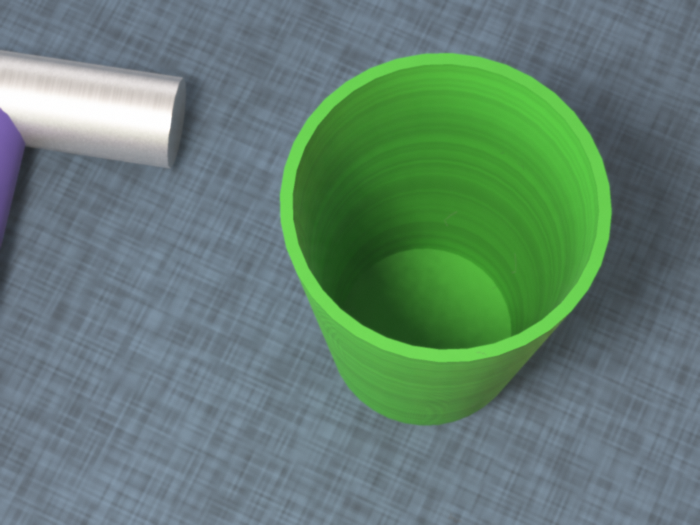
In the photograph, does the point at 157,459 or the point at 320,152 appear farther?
the point at 157,459

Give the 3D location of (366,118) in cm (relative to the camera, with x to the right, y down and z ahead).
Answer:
(0.4, -3.6, 47.1)

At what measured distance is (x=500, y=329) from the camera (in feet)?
1.774

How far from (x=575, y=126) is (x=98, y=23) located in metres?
0.185

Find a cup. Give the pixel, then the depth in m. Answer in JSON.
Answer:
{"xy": [442, 228], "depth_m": 0.536}

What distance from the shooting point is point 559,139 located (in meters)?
0.462

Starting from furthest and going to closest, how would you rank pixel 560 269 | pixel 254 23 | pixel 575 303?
pixel 254 23 → pixel 560 269 → pixel 575 303

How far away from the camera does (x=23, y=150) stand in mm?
548

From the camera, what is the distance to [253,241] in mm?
553

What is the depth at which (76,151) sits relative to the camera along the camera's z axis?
548 millimetres

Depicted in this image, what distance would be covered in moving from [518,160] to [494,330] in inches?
2.82

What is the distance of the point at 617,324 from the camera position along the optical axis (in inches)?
21.49

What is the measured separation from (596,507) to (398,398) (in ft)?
0.239

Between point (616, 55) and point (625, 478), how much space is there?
0.132 meters

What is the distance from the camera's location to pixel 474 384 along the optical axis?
472 millimetres

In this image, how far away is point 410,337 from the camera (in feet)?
1.770

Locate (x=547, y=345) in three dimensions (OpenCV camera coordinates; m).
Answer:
(0.057, 0.024, 0.543)

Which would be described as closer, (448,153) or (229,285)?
(448,153)
